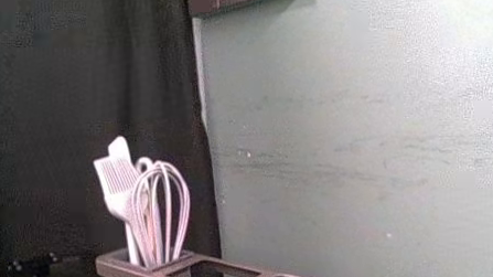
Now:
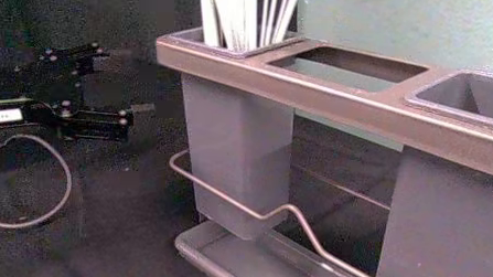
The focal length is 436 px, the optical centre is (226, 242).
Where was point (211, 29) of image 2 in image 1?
[133, 253]
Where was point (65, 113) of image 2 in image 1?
out of view
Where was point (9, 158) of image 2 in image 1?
out of view
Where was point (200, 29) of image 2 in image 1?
[126, 251]
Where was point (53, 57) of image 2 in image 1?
[19, 267]
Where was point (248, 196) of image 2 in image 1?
out of view
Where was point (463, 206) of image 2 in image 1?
out of view
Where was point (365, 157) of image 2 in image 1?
out of view
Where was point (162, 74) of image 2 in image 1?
hidden
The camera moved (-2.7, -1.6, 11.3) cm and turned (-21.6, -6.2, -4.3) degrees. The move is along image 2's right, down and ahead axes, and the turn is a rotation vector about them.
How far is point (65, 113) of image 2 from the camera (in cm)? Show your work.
Match in image 1: out of view, so can't triangulate
Depth ≈ 32.1 cm
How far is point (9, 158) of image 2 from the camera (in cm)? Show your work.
Match in image 1: out of view, so can't triangulate
Depth ≈ 48.5 cm
